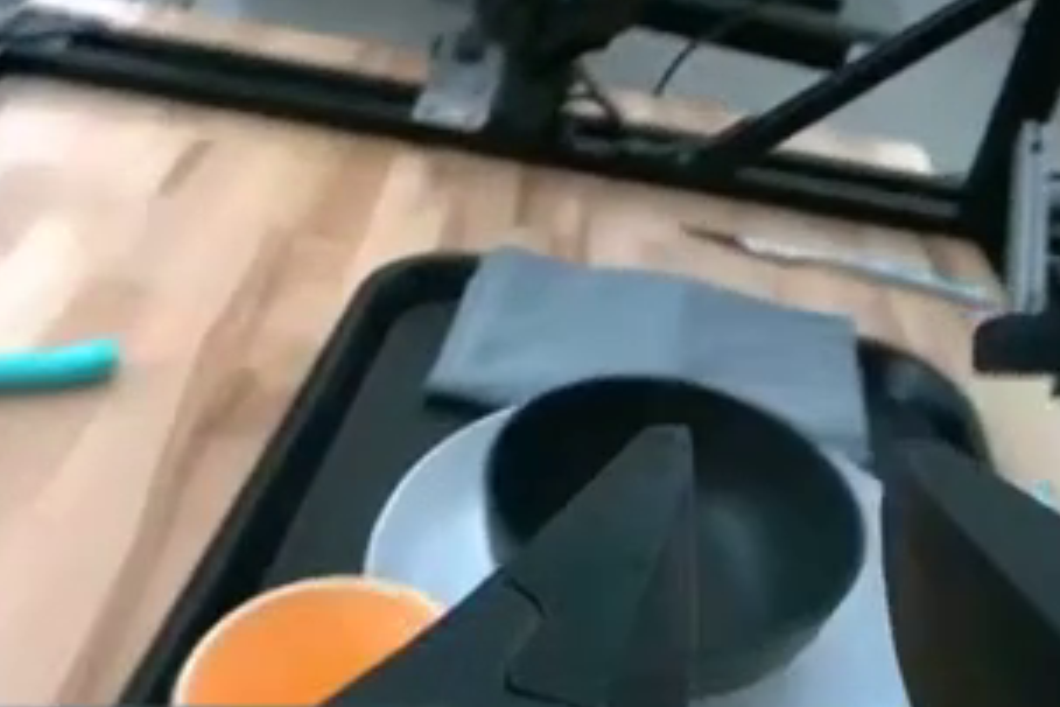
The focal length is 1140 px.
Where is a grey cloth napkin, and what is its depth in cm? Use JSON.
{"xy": [557, 323], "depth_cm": 64.3}
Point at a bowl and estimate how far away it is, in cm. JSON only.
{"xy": [774, 509], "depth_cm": 49.5}
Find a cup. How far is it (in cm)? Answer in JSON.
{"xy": [323, 624], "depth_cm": 35.5}
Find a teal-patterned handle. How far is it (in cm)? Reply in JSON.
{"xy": [43, 369], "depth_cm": 54.1}
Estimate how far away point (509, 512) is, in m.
0.445
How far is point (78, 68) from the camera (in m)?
0.840
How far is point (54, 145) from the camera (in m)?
0.737
